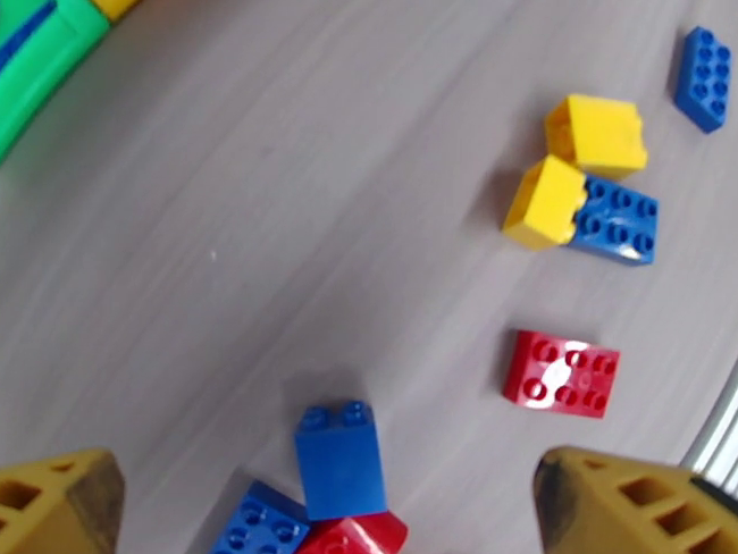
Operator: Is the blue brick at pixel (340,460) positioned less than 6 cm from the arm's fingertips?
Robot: no
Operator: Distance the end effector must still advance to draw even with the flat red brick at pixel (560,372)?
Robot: About 7.5 cm, forward only.
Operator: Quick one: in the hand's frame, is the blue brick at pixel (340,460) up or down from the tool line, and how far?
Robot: The up/down offset of the blue brick at pixel (340,460) from the tool axis, in the gripper frame, is 6.3 cm down.
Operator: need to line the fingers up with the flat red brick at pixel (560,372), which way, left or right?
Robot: I'm going with right.
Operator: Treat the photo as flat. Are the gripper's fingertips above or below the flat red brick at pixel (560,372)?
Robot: The gripper's fingertips appear below the flat red brick at pixel (560,372) in the photo.
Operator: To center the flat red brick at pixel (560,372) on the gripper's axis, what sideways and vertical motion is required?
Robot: Move the gripper 10.1 cm right and 4.2 cm down.
